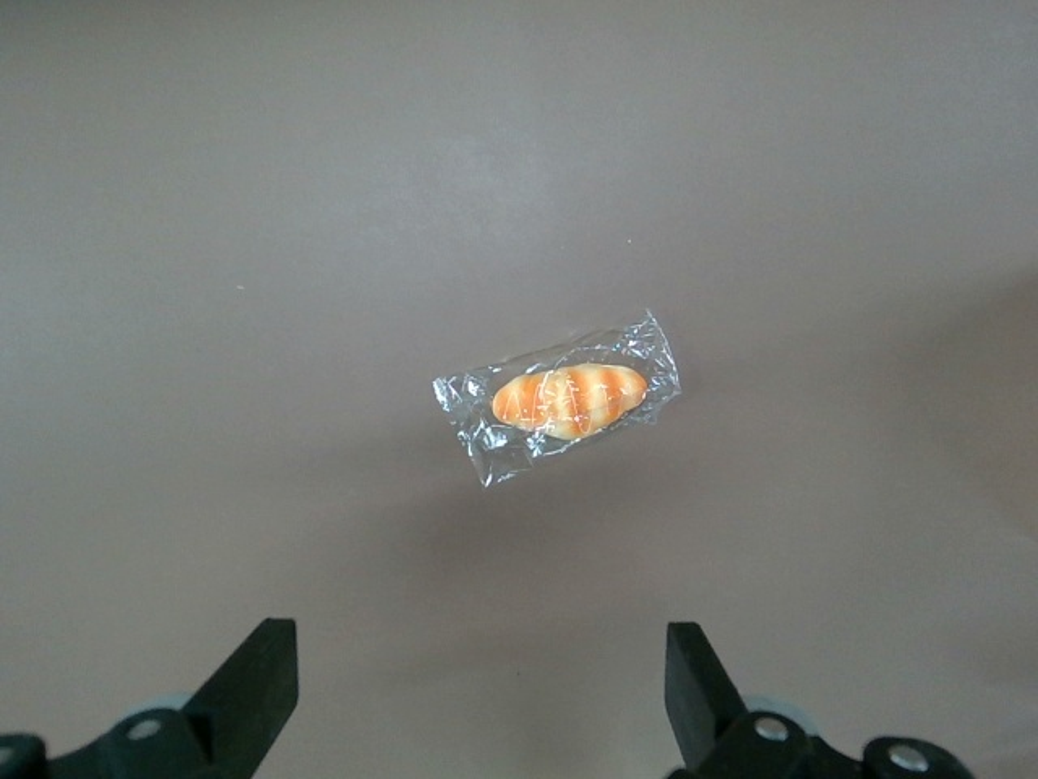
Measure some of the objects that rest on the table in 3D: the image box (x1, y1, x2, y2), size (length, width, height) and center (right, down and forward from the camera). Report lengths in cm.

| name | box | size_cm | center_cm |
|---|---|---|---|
| plastic wrapped bread roll | [493, 364, 647, 441] | [12.6, 6.1, 2.6] | [4.4, 1.0, 55.2] |

